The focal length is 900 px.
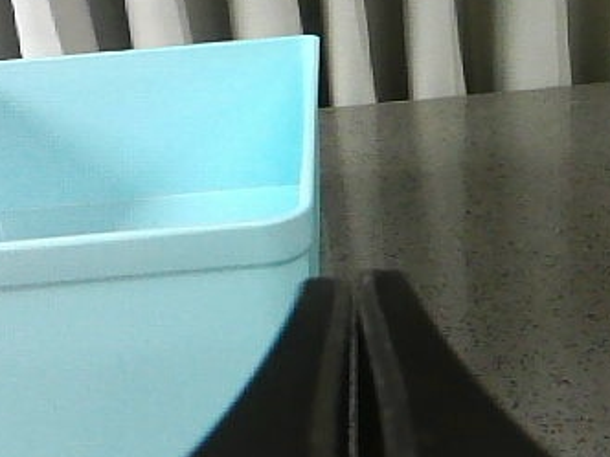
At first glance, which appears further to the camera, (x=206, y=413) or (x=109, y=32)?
(x=109, y=32)

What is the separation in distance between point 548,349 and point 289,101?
26.2 cm

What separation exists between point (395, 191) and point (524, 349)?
7.99 inches

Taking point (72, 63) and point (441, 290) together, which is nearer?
point (441, 290)

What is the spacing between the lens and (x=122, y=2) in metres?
0.801

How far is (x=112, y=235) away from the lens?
28.6 centimetres

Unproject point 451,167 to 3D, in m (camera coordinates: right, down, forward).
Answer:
(0.099, -0.041, 0.608)

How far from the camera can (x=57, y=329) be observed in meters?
0.299

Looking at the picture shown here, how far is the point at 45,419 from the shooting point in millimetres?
315

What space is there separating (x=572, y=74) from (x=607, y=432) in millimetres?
518

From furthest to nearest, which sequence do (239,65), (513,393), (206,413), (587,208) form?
(239,65)
(587,208)
(513,393)
(206,413)

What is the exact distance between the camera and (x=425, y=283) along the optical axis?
18.04 inches

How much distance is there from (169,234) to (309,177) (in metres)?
0.048

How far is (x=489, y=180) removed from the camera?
0.579 meters

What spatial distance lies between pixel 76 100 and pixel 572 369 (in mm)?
363

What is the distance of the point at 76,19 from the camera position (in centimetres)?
77.0

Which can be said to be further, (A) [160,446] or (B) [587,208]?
(B) [587,208]

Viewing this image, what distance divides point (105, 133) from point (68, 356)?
0.315 metres

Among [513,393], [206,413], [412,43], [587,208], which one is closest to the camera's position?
[206,413]

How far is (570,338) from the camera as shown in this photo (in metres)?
0.395

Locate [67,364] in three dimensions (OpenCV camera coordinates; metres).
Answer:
(-0.076, 0.042, 0.305)

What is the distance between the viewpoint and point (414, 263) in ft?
1.580

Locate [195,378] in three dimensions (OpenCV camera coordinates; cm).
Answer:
(-3.5, 4.8, 30.6)
